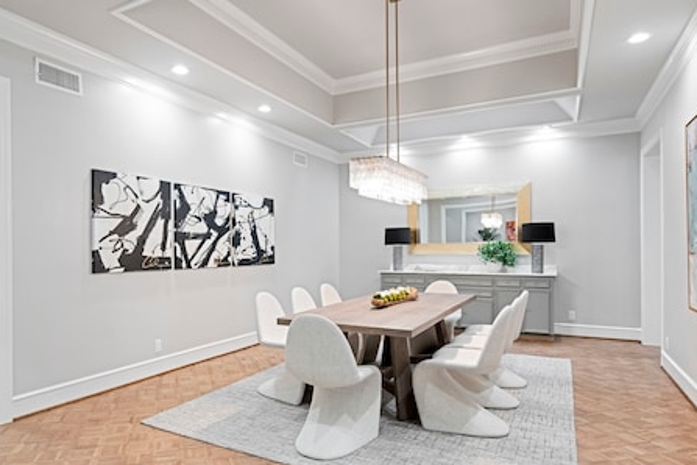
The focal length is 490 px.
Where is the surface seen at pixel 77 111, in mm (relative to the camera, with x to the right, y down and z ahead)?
(-2221, -990, 3778)

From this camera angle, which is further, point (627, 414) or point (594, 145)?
point (594, 145)

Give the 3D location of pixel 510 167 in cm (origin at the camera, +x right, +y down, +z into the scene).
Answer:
(222, -90, 717)

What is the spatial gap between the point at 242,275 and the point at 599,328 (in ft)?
15.2

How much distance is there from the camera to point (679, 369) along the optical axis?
14.7ft

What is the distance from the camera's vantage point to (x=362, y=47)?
516 centimetres

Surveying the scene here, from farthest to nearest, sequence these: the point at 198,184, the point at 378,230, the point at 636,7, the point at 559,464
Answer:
the point at 378,230 → the point at 198,184 → the point at 636,7 → the point at 559,464

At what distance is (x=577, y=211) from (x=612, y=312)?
136cm

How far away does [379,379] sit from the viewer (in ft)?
10.3

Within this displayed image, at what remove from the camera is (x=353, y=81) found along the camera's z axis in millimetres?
6124

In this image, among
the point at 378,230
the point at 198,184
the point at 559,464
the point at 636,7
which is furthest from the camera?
the point at 378,230

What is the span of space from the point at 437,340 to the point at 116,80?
12.2 feet

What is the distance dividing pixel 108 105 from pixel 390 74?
10.5 ft

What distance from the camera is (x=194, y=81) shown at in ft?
15.2

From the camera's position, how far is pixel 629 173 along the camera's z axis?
260 inches

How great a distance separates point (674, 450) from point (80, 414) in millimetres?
3930

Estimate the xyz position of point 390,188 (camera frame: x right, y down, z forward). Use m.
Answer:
(0.33, -0.37, 4.14)

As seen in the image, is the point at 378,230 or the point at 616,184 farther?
the point at 378,230

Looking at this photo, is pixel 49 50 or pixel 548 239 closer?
pixel 49 50

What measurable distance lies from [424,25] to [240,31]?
1725 mm

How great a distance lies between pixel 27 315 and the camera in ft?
11.0

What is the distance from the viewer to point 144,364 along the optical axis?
4.32 m

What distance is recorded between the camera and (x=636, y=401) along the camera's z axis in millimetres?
4065
